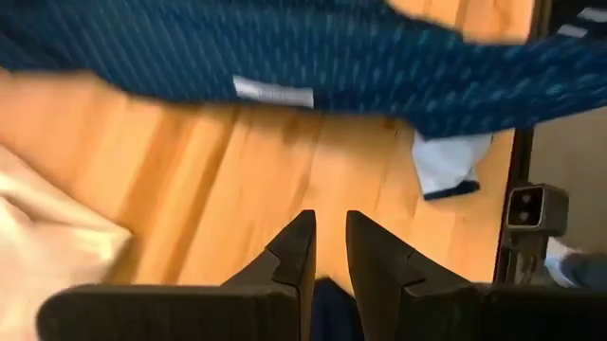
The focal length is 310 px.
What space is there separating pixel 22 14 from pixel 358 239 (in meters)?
0.466

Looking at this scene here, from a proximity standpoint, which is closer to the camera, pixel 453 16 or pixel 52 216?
pixel 52 216

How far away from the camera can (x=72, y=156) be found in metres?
0.340

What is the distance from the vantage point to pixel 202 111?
355mm

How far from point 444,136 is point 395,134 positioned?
0.207 feet

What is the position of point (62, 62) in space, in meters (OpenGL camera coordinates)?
(-0.285, 0.130, -0.355)

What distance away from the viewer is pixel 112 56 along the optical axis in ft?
1.134

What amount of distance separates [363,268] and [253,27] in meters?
0.309

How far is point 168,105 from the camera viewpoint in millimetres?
356

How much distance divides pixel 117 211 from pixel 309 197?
20.9 cm

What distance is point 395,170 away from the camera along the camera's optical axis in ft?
1.136

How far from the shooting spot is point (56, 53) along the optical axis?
1.154 feet

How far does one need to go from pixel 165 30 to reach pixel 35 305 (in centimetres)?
29.7

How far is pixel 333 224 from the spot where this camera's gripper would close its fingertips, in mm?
226

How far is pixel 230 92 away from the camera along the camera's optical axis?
0.342m

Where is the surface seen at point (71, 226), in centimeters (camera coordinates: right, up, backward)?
(-23.3, -5.4, -30.3)

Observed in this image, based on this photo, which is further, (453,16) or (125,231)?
(453,16)

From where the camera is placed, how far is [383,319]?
0.229 ft

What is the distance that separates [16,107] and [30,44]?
2.93 inches

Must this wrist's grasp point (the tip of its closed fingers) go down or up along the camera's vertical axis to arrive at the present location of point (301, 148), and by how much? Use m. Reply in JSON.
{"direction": "up", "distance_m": 0.047}

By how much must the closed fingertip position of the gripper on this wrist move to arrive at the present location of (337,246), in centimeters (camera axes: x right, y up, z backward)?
(2.3, -5.9, -21.8)

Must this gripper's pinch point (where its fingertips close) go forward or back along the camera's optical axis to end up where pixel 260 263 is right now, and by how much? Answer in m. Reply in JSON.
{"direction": "back", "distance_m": 0.043}

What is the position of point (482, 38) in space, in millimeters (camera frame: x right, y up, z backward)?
(222, 170, -383)

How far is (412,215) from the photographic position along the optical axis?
1.103 feet
